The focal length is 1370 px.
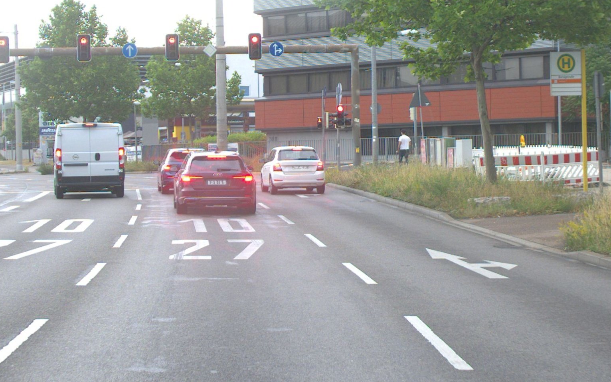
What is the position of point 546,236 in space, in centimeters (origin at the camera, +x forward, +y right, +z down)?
(2307, 407, 76)

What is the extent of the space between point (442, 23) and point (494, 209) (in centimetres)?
411

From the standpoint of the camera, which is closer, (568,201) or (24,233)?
(24,233)

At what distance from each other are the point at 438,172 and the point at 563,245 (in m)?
17.8

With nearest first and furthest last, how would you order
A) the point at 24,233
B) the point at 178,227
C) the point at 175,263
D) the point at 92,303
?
1. the point at 92,303
2. the point at 175,263
3. the point at 24,233
4. the point at 178,227

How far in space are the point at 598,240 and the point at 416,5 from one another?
1096 centimetres

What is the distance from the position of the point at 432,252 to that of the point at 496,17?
32.5 ft

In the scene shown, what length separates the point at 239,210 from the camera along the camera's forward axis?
29.9 meters

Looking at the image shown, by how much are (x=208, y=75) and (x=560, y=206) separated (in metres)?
49.4

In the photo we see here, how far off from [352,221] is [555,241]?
21.4 feet

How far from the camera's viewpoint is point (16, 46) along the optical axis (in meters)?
52.7

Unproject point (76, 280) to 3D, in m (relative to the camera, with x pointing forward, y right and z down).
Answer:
(15.95, -2.67, 1.04)

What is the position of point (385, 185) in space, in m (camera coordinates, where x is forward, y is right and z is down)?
(40.15, 2.34, -0.18)

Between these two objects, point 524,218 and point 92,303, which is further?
point 524,218

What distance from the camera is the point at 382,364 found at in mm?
9800

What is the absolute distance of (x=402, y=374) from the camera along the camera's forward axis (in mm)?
9310

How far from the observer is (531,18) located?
30.6 metres

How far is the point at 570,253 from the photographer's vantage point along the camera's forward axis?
66.0 feet

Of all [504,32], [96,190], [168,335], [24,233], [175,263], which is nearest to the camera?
[168,335]

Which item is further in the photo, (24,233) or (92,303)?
(24,233)

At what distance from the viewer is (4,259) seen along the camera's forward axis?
18365 millimetres

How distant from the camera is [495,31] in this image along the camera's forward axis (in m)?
28.7

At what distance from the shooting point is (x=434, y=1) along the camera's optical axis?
29518mm
